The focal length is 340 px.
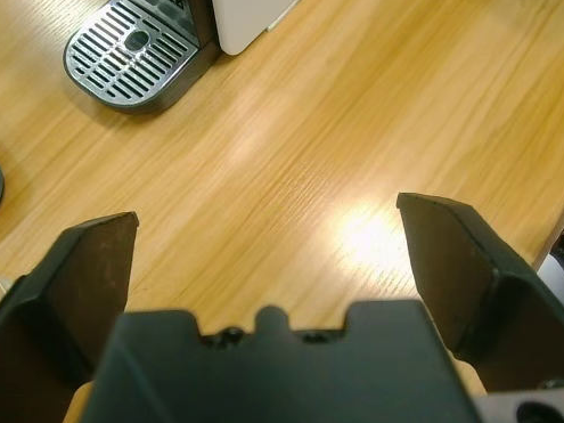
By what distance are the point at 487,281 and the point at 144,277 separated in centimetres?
20.9

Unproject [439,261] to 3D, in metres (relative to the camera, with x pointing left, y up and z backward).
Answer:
(-0.045, -0.014, -0.098)

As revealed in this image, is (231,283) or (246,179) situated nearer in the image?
(231,283)

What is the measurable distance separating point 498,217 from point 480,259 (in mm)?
208

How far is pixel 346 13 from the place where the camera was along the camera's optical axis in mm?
302

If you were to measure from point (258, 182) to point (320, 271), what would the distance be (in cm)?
8.0

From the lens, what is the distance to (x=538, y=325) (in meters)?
0.07

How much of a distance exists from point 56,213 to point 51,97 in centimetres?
9.6

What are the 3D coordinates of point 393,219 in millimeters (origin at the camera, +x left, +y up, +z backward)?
(-81, -6, -250)

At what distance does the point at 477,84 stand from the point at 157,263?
287mm

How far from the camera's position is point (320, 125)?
26.9cm

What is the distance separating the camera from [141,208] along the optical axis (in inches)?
9.55

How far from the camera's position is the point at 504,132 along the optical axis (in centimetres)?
27.5

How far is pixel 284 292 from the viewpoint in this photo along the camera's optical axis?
0.23m

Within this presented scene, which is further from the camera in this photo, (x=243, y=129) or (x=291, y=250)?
(x=243, y=129)

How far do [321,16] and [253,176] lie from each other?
0.507 feet

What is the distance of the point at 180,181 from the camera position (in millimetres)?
250

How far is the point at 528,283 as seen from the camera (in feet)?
0.23

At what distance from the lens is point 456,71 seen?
11.41 inches

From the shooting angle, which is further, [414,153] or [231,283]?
[414,153]

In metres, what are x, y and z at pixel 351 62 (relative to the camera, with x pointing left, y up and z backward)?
(-0.056, 0.121, -0.288)
